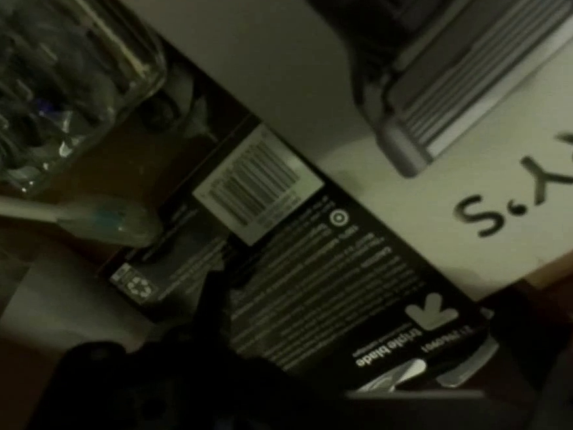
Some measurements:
Q1. Say the depth of point (x=516, y=194).
A1. Around 115 mm.

Q2. Checking: how far is the white carton at (x=538, y=224) from my camera right now?
A2. Around 120 mm.

Q3. I need to know: is point (x=52, y=333) nearer the camera than point (x=108, y=44) is?
A3. No.

Q4. What's the z-distance of point (x=566, y=113) from the camera?
A4. Around 101 mm.

Q5. Say the depth of point (x=226, y=9).
A5. Around 97 mm.

Q6. Estimate the distance from the camera to point (x=490, y=137).
A6. Around 107 mm.

